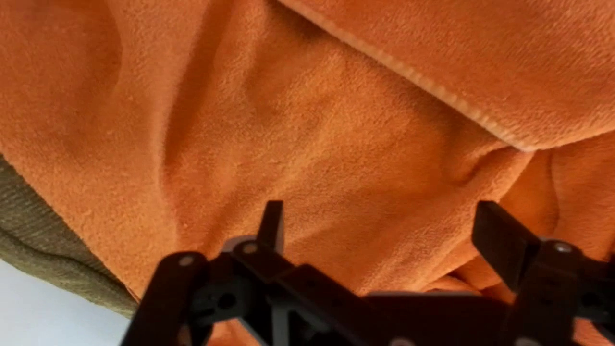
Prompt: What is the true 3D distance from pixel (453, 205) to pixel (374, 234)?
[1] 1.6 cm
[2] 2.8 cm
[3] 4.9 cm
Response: 3

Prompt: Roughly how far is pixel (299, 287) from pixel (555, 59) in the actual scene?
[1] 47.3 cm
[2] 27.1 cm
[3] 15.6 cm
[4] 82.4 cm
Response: 3

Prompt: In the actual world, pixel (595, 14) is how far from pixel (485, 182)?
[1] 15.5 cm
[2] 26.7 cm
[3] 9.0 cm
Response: 3

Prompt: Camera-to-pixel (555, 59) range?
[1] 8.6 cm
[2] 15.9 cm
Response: 2

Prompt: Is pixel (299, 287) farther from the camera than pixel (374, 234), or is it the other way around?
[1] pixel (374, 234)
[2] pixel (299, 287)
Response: 1

